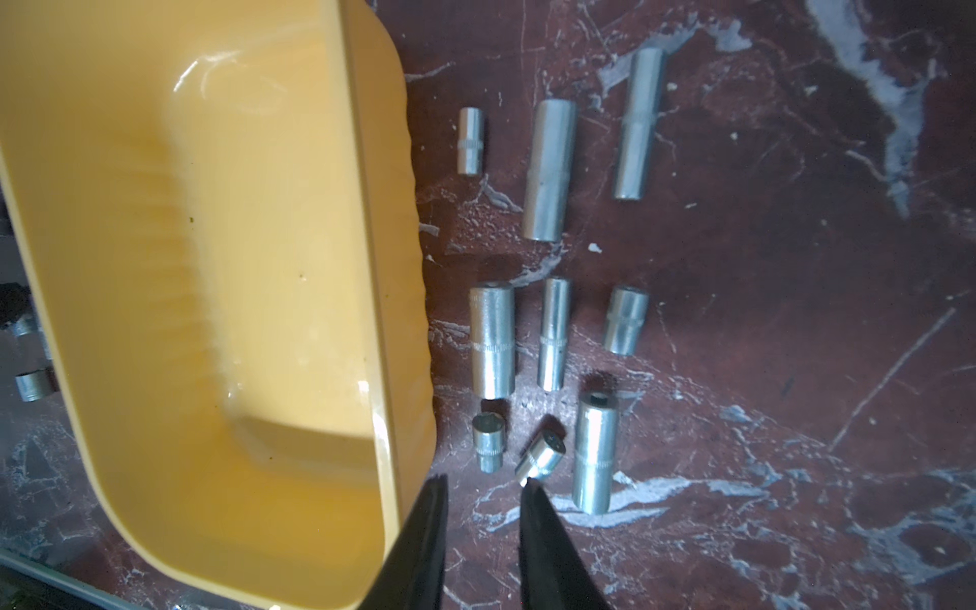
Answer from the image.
The silver steel sockets @ (550,170) relative to the end effector axis, up/down, as seen from the wrist camera? [mm] up: 71
Would the silver steel sockets @ (550,170) remain out ahead of the end effector after it moves 100 mm forward? Nope.
is the silver steel sockets @ (550,170) on the gripper's right side Yep.
